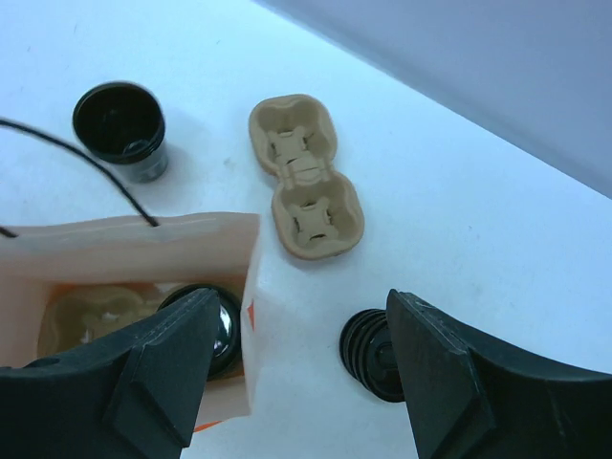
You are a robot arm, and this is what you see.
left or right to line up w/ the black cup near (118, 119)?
left
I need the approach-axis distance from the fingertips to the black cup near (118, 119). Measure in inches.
12
